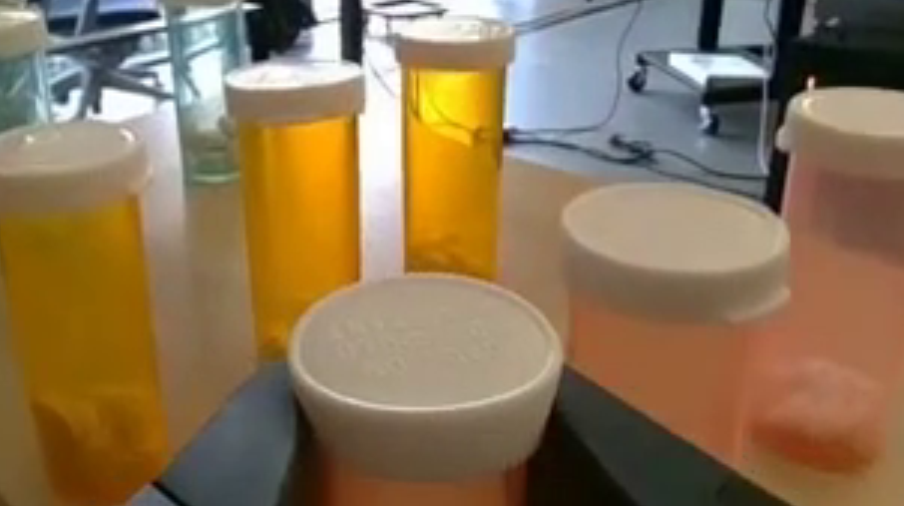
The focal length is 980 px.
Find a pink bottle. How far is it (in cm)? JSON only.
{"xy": [881, 142], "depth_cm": 14.3}
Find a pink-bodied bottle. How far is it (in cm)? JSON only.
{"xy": [426, 360], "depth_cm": 8.9}
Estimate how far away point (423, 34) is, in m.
0.212
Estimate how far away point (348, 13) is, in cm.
323.8
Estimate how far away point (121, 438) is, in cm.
16.5
